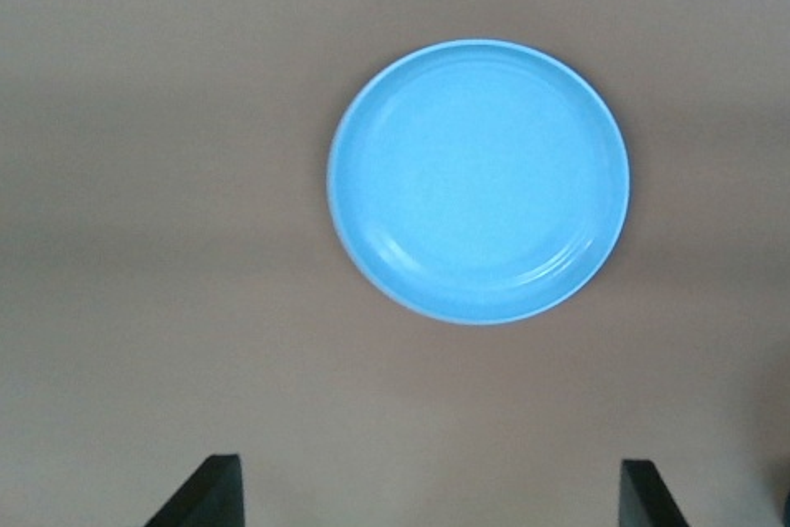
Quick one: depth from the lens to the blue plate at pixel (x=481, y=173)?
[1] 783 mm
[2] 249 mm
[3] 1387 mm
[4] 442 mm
[4] 442 mm
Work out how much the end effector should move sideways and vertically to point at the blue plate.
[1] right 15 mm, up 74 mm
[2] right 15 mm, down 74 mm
[1] right 15 mm, up 74 mm
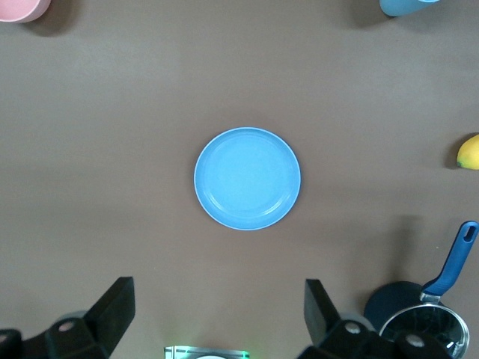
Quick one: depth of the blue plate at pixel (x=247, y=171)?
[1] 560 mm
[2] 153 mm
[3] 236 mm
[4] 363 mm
[1] 560 mm
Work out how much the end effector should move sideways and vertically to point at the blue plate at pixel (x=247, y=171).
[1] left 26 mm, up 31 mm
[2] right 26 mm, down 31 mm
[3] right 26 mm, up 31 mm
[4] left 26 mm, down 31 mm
[3] right 26 mm, up 31 mm
